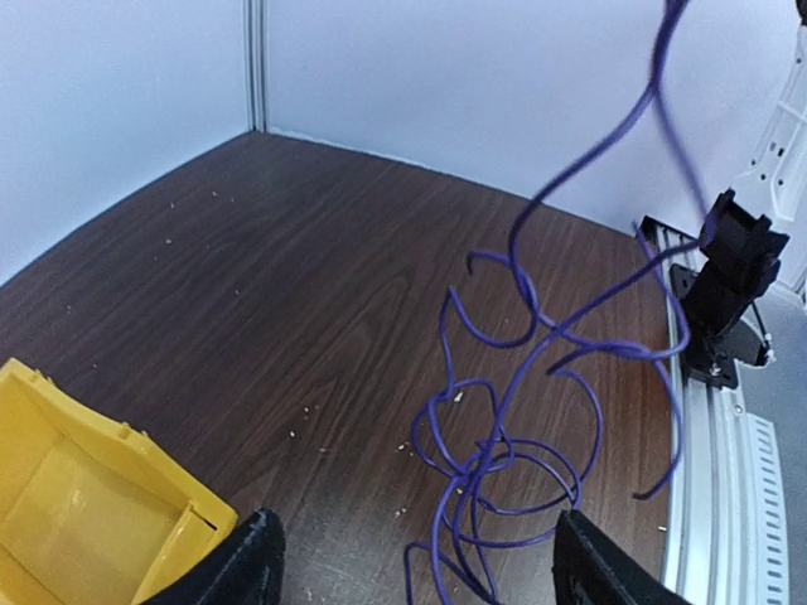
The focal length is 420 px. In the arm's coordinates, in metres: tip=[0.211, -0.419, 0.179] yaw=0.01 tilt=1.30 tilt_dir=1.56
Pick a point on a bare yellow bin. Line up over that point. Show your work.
Bare yellow bin: pixel (107, 522)
Where the gripper would land: below the image
Offset right in the image ≈ -0.186 m
Offset up in the image ≈ 0.030 m
Image right, in the arm's axes = (cos(yaw), sin(yaw)) = (cos(0.01), sin(0.01)) = (1.000, 0.010)
Image up, in the arm's axes = (-sin(yaw), cos(yaw)) = (-0.010, 1.000)
Move = offset right × image right + offset up × image up = -0.186 × (1.000, 0.010) + 0.030 × (-0.010, 1.000) = (-0.186, 0.028) m
Goal = tip + move = (0.211, -0.419) + (-0.186, 0.028) = (0.025, -0.391) m
Distance to move = √((-0.186)² + 0.028²) = 0.188 m
Lined up before the move (within 0.02 m)? 0.188 ≥ 0.02, so no
